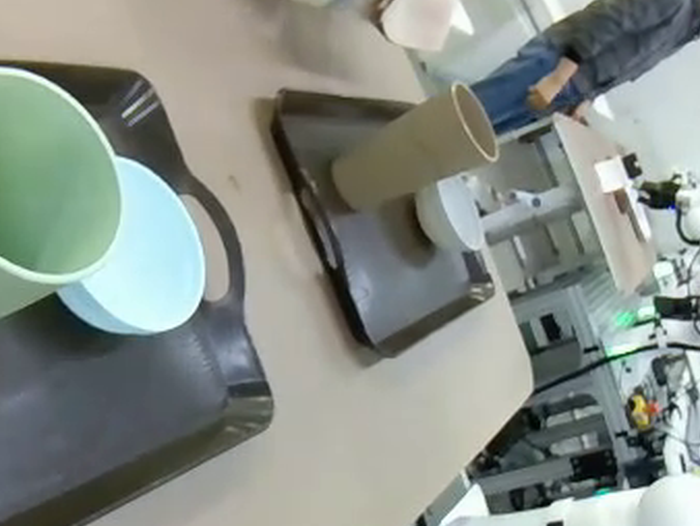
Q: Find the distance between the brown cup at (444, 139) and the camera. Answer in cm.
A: about 68.1 cm
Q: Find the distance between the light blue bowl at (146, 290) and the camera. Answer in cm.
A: about 43.4 cm
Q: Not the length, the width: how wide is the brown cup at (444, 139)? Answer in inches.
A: about 2.8 in
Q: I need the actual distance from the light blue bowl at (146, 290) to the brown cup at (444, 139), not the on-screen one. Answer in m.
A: about 0.380 m
